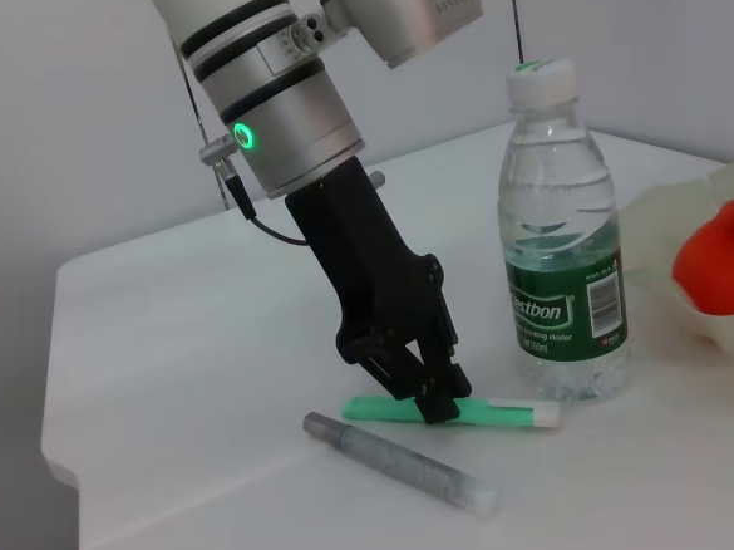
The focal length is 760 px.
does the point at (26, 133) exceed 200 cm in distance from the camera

nope

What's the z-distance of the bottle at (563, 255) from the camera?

roughly 37.0 cm

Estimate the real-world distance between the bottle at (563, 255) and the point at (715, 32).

roughly 39.1 cm

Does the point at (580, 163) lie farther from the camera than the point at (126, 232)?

nope

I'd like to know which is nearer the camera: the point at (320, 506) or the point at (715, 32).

the point at (320, 506)

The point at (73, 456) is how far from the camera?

roughly 47.5 cm

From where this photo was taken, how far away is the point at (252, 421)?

roughly 46.5 cm

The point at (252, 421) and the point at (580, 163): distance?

roughly 24.5 cm

